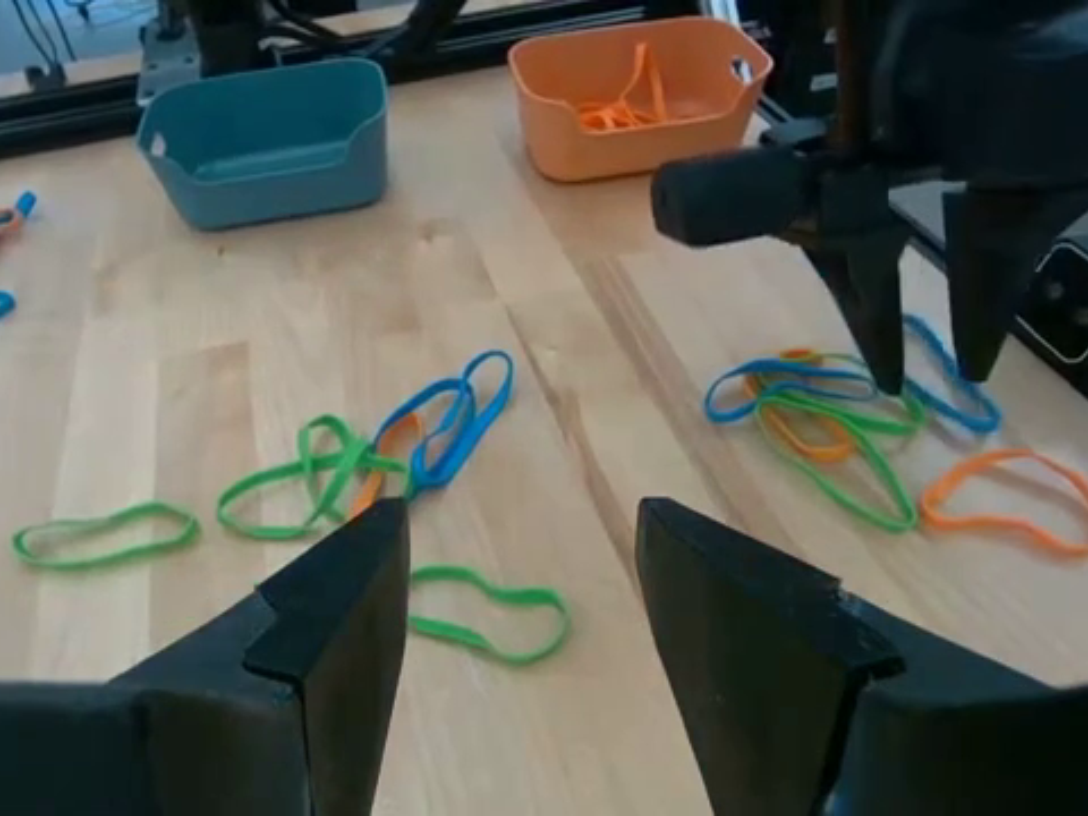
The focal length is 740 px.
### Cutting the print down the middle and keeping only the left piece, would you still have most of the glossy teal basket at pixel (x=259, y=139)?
yes

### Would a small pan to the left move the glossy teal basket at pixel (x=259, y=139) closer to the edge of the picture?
no

